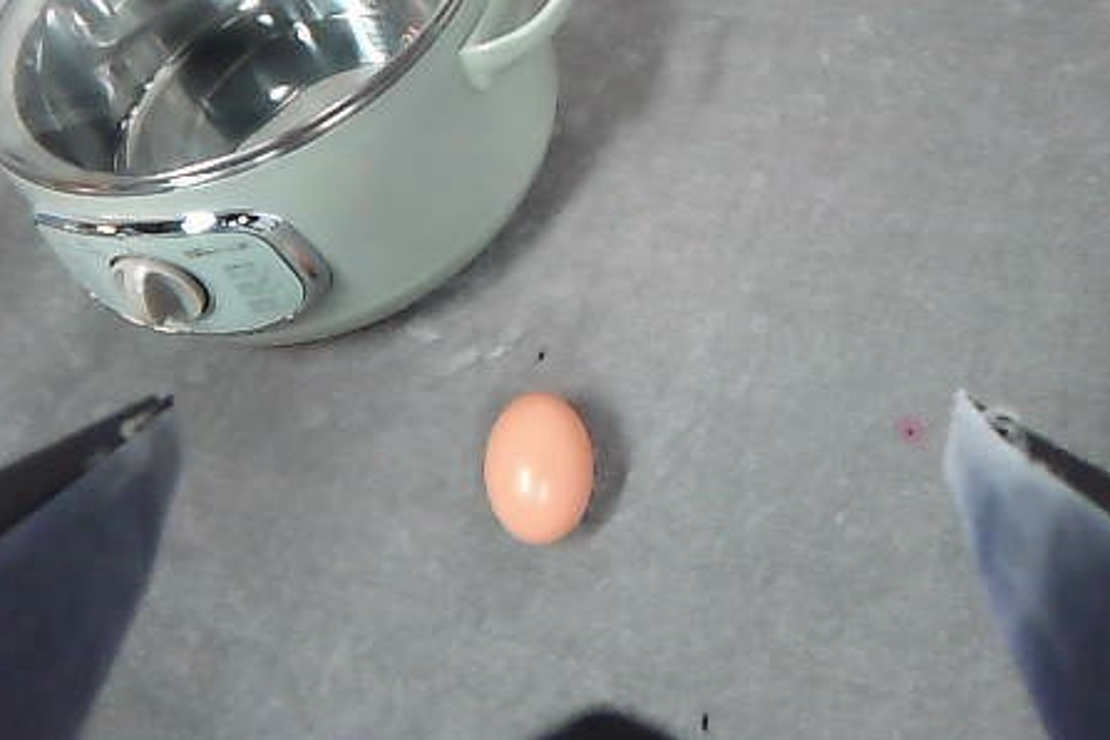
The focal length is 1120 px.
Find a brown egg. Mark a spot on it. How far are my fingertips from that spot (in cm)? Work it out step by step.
Where the fingertips would meet: pixel (590, 426), depth ≈ 13.4 cm
Brown egg: pixel (540, 448), depth ≈ 42.4 cm
Forward = object depth - fingertip depth = 42.4 - 13.4 = 29.0 cm
Right of the fingertips ≈ -1.9 cm
Down from the fingertips ≈ 6.4 cm
Total distance = √(forward² + right² + down²) = √(29.0² + (-1.9)² + 6.4²) = 29.8 cm
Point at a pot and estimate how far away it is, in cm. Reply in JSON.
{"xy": [259, 63], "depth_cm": 56.6}
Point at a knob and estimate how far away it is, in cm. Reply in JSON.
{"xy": [165, 299], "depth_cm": 44.5}
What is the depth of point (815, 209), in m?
0.501
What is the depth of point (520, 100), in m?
0.487
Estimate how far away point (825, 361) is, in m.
0.458
